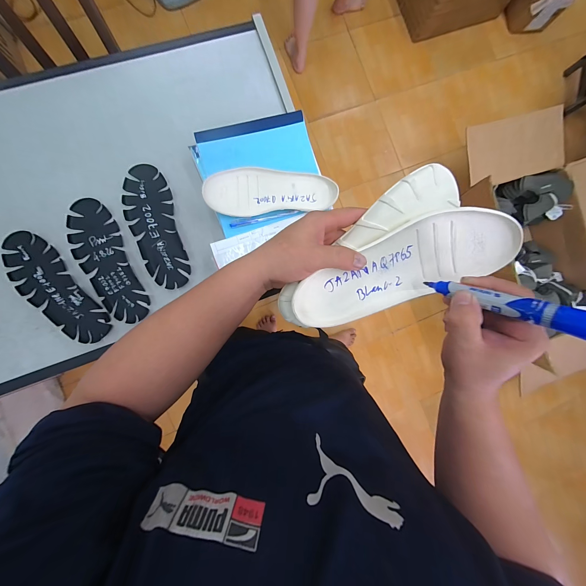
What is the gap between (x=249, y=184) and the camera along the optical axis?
475 mm

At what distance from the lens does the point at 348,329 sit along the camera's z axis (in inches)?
48.82

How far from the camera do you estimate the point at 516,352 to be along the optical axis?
21.3 centimetres

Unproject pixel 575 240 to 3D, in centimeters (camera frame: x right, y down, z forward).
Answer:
(134.0, -25.0, 119.9)

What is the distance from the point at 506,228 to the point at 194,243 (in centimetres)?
48.6

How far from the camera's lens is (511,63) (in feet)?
4.50

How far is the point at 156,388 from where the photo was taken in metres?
0.25

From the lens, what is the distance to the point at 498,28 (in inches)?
52.01

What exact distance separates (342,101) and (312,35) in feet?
1.16

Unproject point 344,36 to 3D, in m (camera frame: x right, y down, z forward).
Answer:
(0.264, -1.324, 1.304)

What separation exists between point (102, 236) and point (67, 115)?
0.810ft

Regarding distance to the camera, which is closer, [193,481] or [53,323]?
[193,481]

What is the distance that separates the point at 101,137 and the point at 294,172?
1.263 ft

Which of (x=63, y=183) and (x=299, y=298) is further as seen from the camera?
(x=63, y=183)

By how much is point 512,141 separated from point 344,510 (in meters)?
1.50

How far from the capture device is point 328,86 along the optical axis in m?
1.30

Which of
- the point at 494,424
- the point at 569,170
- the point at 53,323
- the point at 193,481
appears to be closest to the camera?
the point at 193,481

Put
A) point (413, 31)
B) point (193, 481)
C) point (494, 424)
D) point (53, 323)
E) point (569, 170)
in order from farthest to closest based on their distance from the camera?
point (413, 31), point (569, 170), point (53, 323), point (494, 424), point (193, 481)

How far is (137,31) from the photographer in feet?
3.96

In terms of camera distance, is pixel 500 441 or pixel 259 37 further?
pixel 259 37

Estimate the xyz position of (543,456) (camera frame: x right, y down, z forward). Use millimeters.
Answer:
(1476, 963, 1485)

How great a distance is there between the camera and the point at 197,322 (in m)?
0.26

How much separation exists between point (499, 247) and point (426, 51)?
1784 millimetres
